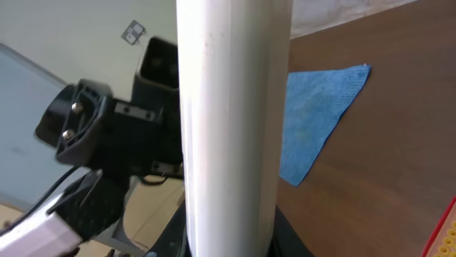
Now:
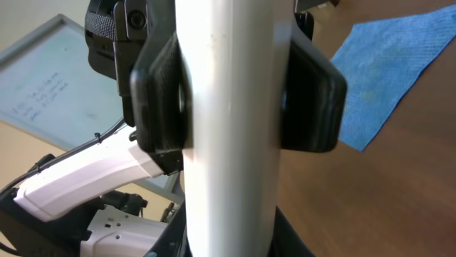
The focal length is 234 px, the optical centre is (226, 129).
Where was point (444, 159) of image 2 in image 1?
[360, 192]
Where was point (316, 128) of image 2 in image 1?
moved
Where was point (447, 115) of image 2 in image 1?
[360, 153]
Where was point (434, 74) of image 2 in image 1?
[349, 119]
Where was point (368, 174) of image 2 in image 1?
[303, 208]
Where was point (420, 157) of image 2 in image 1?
[343, 191]
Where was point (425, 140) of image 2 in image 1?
[346, 175]
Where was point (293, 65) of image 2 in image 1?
moved
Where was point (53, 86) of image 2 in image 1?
out of view
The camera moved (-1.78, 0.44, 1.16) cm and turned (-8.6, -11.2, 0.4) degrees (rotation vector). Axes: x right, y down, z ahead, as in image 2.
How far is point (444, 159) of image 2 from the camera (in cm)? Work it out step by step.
In image 1: (360, 192)
Lens distortion: small
Corrected for the turn = (360, 192) rotated by (8.6, 11.2, -0.4) degrees = (424, 161)
Shift in x = 424 − 444 = -20 px
Pixels from centre = 424 − 226 = 198 px
Depth = (focal length × move right − pixels from centre × move ahead) ÷ shift = (234 × (-1.78) − 198 × 1.16) ÷ (-20) = (-416.52 − 229.68) ÷ (-20) = -646.2 ÷ (-20) = 32.3 cm
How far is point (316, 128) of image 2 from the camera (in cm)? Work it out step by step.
In image 1: it moved, so can't triangulate
Depth ≈ 6.5 cm
